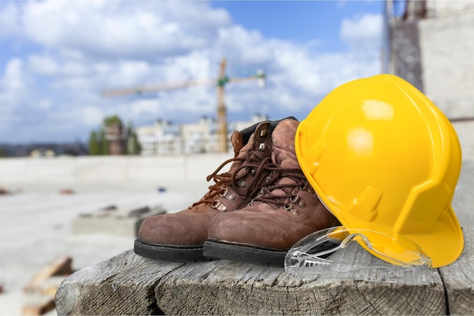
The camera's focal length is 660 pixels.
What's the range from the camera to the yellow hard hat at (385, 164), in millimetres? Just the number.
945
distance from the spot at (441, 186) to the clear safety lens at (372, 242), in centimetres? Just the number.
12.6
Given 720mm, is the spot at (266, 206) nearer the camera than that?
no
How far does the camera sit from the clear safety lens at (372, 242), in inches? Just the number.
38.1
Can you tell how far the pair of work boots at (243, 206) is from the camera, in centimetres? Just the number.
107.0
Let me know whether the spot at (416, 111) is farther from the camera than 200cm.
no
